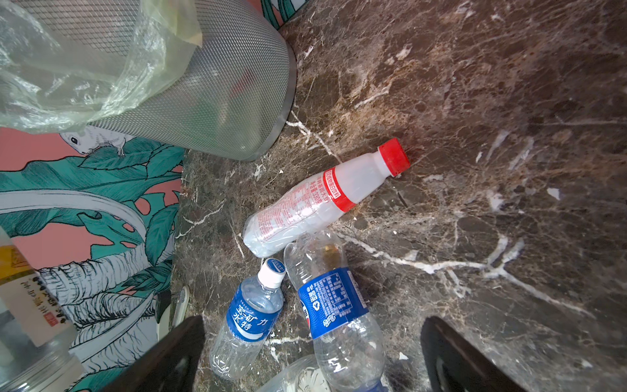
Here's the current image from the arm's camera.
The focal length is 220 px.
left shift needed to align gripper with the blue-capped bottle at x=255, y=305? Yep
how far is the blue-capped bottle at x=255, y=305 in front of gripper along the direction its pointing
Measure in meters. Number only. 0.121
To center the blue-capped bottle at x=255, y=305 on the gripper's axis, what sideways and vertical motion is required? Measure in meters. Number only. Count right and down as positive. [-0.063, 0.132]
